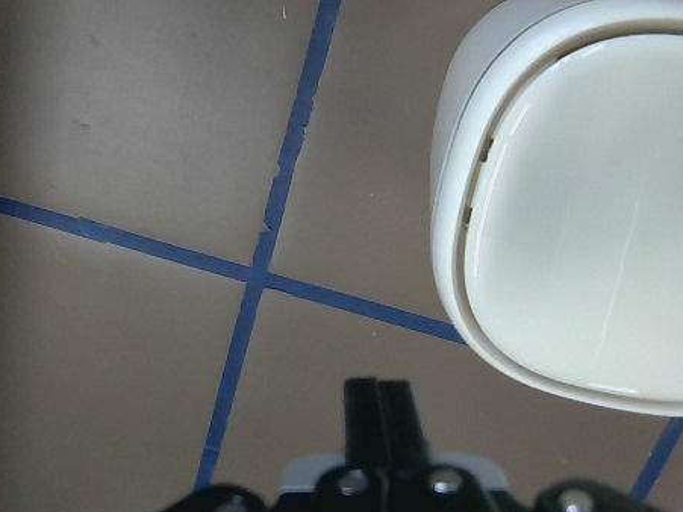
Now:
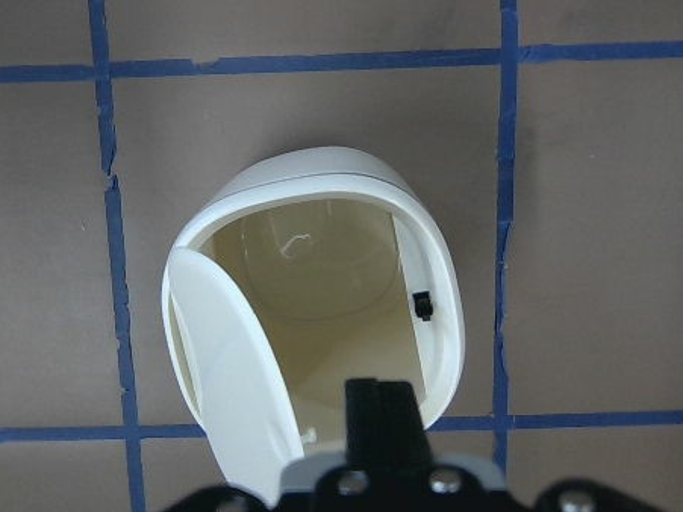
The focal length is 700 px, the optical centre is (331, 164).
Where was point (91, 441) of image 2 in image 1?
[206, 273]
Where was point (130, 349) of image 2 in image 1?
[290, 182]
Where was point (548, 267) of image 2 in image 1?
out of view
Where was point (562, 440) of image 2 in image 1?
out of view
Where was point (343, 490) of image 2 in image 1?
on the gripper
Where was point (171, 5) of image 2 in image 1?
out of view
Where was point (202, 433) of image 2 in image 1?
[338, 304]
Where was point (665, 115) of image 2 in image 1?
out of view
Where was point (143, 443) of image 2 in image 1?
[265, 293]
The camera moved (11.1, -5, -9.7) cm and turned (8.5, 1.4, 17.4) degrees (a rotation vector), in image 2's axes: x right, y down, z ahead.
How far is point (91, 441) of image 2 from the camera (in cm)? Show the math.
Match in image 1: (206, 273)
Lens distortion: small
With the camera's turn undone = (206, 273) rotated by (-8.5, -1.4, -17.4) degrees = (239, 419)
Disparity in x = 239 - 91 = 148 px
Pixels from centre = 239 - 331 = -92 px
Depth = (focal length * move right - pixels from centre * move ahead) / disparity = (700 * 11.1 - (-92) * (-9.7)) / 148 = (7770 - 892.4) / 148 = 6877.6 / 148 = 46.5 cm
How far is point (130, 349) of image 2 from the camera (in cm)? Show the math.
Match in image 1: (290, 182)
Lens distortion: small
With the camera's turn undone = (290, 182) rotated by (-8.5, -1.4, -17.4) degrees = (295, 300)
Disparity in x = 295 - 130 = 165 px
Pixels from centre = 295 - 331 = -36 px
Depth = (focal length * move right - pixels from centre * move ahead) / disparity = (700 * 11.1 - (-36) * (-9.7)) / 165 = (7770 - 349.2) / 165 = 7420.8 / 165 = 45.0 cm
